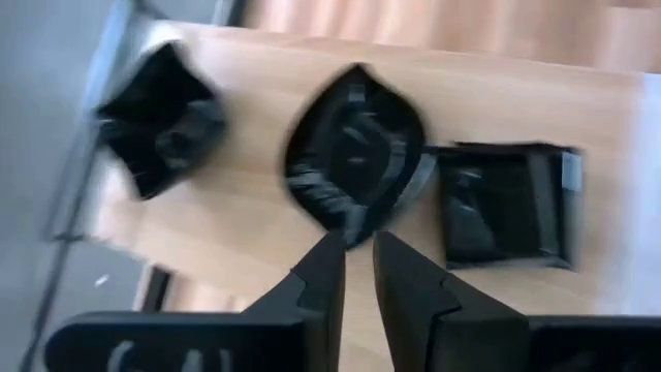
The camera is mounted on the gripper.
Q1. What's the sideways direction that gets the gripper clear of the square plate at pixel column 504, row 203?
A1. left

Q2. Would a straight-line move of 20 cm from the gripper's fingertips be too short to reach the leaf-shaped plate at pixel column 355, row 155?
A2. no

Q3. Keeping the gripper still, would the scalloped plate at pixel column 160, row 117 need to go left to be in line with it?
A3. no

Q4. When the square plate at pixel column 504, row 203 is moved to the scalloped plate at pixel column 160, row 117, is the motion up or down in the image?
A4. up

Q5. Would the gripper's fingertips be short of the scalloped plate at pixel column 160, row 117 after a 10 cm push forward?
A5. yes

